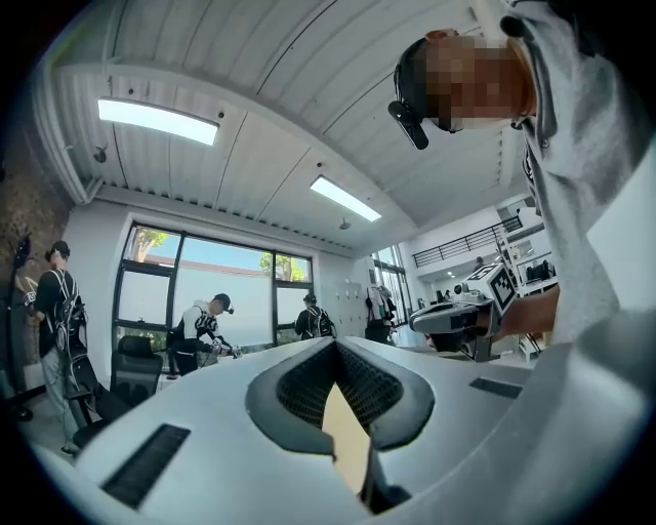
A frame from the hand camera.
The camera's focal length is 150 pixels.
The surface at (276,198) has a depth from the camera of 2.19 m.
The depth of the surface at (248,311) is 2.53 m.
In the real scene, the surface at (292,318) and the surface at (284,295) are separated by 0.50 m, point to point.
